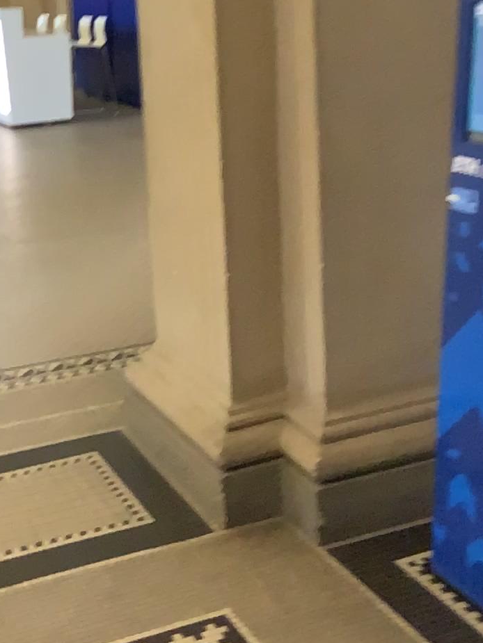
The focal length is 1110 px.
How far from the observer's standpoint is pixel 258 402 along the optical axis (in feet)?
9.79

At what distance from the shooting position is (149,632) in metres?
2.52

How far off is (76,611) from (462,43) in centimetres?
154

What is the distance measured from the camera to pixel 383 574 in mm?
2756

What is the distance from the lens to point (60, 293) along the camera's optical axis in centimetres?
488

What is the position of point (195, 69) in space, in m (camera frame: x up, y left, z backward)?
(0.66, 0.12, -2.85)

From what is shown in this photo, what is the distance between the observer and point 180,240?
3088 millimetres

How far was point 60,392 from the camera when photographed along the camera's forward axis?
153 inches

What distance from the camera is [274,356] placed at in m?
2.98

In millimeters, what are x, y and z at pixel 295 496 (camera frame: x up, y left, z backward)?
(-442, -134, -2926)

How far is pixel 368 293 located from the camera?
291cm

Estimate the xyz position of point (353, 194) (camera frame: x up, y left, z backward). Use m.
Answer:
(0.32, -0.28, -2.82)

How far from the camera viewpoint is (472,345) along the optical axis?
8.29ft
